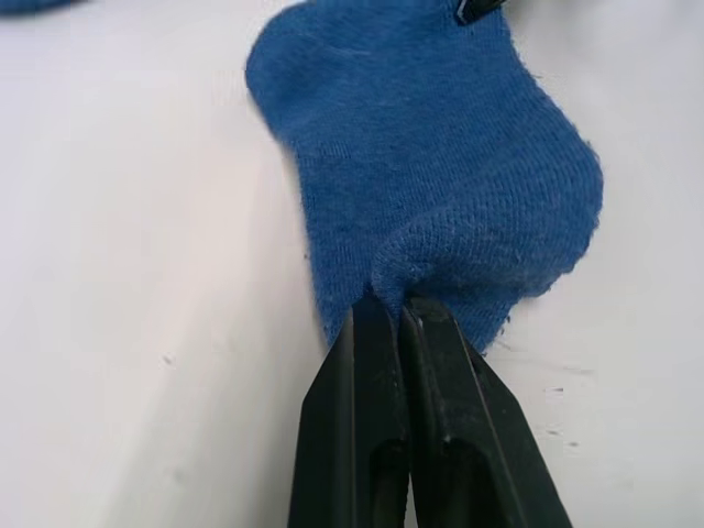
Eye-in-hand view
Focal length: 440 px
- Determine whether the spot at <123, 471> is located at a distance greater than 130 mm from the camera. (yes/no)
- no
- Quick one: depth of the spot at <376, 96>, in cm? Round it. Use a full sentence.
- The spot at <376, 96> sits 14 cm from the camera.
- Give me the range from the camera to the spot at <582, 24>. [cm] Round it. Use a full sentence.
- From where the picture was taken, the spot at <582, 24> is about 16 cm away.
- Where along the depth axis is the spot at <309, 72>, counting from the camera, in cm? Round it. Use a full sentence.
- Relative to the camera, the spot at <309, 72> sits at a depth of 15 cm.
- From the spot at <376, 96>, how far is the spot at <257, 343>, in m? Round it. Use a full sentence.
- The distance separating the spot at <376, 96> and the spot at <257, 343> is roughly 0.09 m.
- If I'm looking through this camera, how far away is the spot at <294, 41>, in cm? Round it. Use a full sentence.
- The spot at <294, 41> is at a depth of 15 cm.
